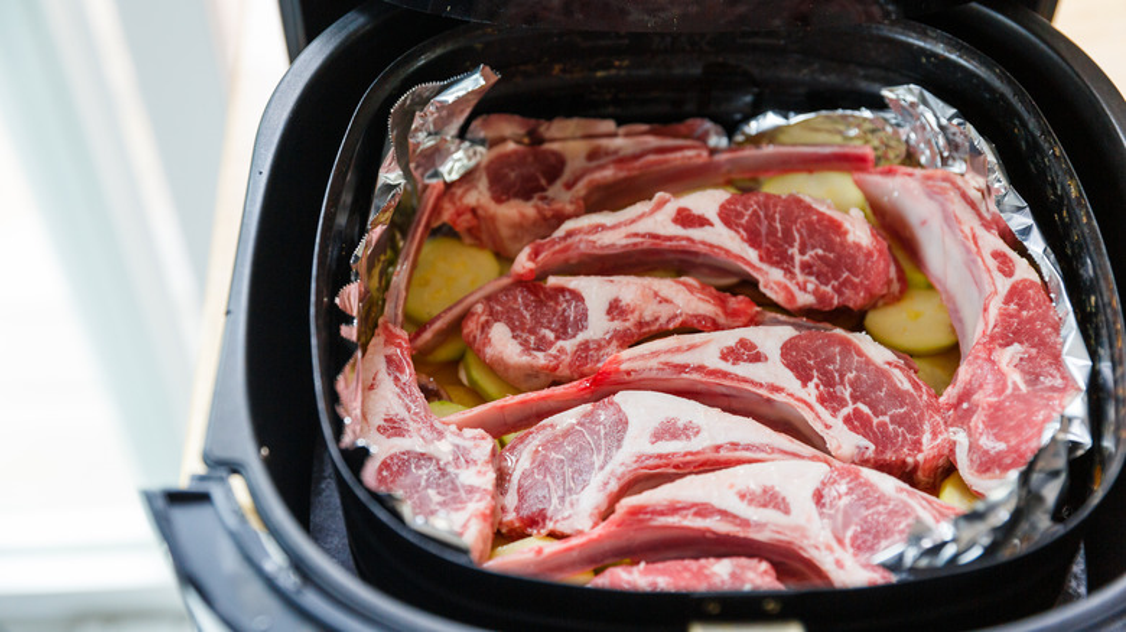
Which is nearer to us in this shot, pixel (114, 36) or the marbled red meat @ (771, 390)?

the marbled red meat @ (771, 390)

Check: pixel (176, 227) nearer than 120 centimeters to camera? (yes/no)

yes

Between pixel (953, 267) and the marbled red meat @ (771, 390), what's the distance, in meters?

0.069 meters

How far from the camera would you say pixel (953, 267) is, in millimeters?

445 millimeters

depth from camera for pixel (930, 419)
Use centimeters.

41.3 centimeters

